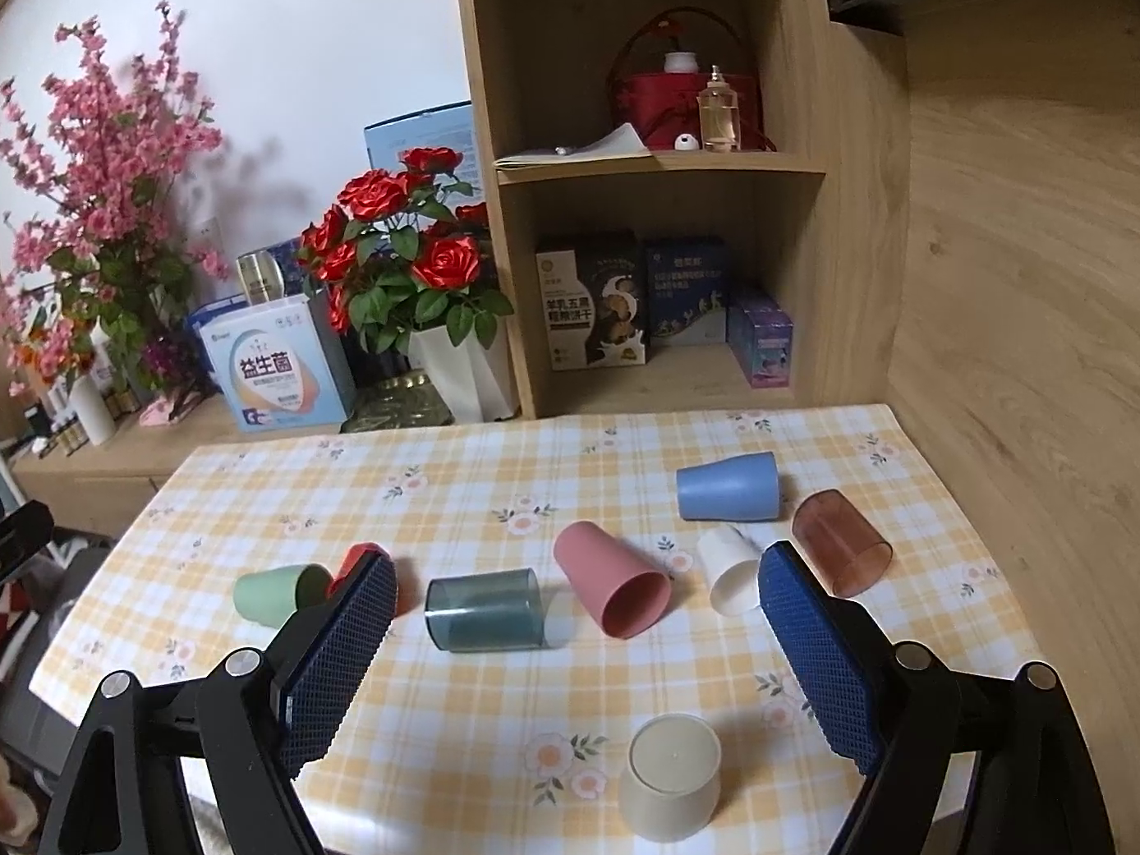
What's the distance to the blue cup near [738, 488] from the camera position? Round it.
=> 49 cm
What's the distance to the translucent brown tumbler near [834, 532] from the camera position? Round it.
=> 42 cm
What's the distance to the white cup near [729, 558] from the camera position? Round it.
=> 41 cm
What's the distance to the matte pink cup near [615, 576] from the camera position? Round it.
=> 40 cm
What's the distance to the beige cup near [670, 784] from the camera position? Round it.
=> 22 cm
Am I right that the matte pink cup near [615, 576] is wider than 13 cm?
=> nope
